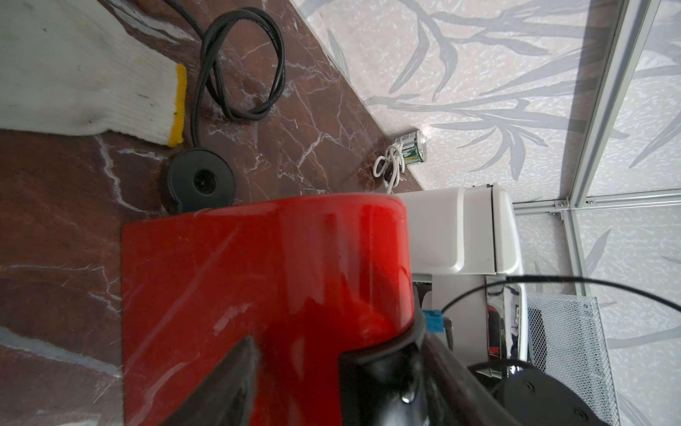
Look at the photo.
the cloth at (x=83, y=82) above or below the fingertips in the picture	above
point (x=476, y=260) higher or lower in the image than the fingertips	higher
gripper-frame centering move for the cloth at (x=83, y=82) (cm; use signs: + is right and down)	(-17.6, -8.9)
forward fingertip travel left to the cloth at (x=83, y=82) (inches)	4.8
